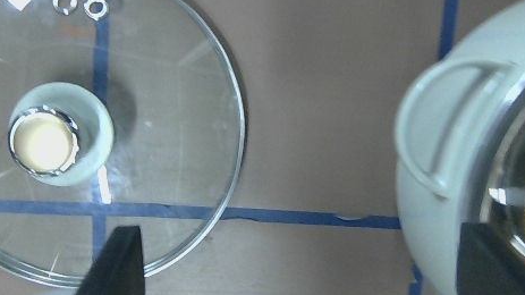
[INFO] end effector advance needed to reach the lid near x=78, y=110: 17.9 cm.
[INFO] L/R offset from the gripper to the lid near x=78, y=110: Left: 13.1 cm.
